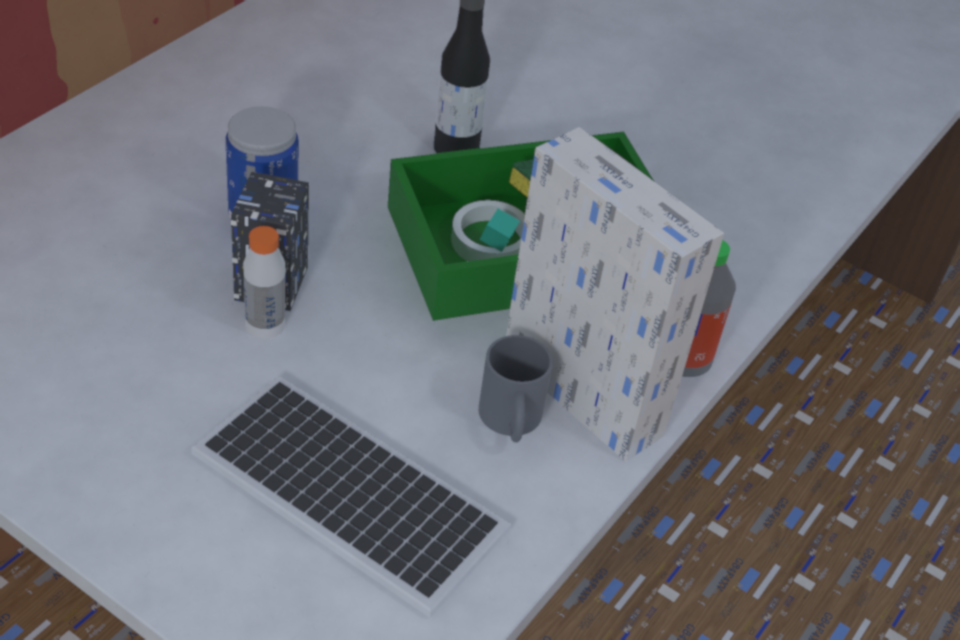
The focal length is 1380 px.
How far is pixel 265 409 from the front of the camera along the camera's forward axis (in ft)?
4.655

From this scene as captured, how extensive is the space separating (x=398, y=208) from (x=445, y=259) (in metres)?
0.083

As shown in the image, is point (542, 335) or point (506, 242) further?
point (506, 242)

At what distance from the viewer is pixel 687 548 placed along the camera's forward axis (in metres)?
2.299

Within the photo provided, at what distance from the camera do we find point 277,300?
1.480 metres

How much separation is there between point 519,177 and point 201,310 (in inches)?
15.74

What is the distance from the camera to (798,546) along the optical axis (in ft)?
7.625

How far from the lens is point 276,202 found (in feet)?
4.854

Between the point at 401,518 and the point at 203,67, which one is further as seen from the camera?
the point at 203,67

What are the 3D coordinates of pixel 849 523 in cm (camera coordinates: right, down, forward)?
(63.3, 34.9, 237.0)

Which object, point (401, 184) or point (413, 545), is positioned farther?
point (401, 184)

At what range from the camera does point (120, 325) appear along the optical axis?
1505mm

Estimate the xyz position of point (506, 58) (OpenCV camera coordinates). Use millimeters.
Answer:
(37, -366, 1938)

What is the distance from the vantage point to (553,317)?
1426 millimetres

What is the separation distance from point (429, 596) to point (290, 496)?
0.174 meters

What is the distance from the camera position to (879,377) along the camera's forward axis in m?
2.627

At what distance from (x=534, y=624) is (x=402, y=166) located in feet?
2.847

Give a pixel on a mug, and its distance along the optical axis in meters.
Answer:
(514,398), 1.407 meters
